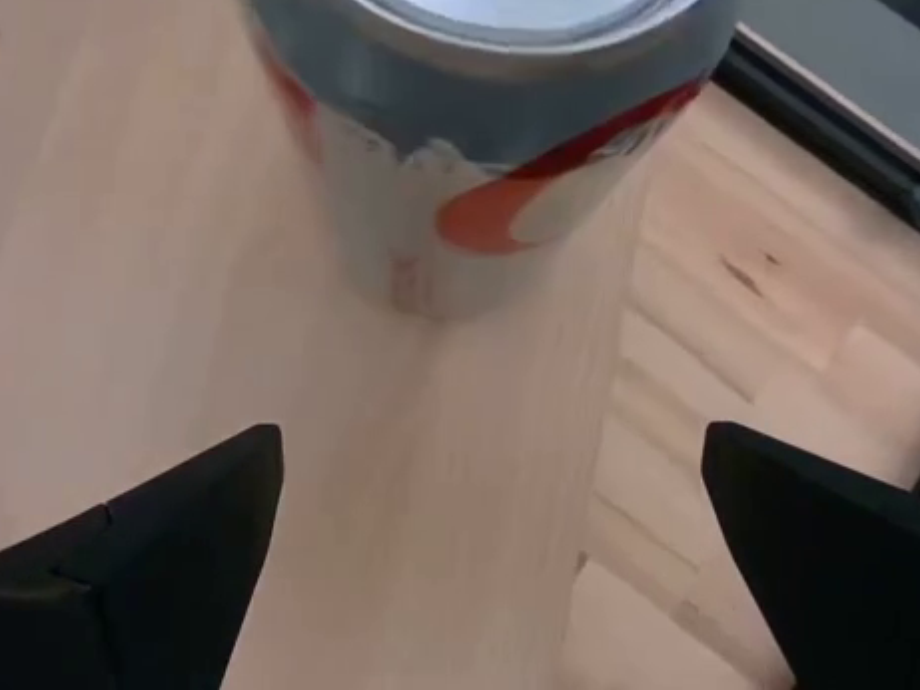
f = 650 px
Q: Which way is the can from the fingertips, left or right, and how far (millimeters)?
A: left: 6 mm
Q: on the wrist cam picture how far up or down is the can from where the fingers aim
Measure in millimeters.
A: up: 56 mm
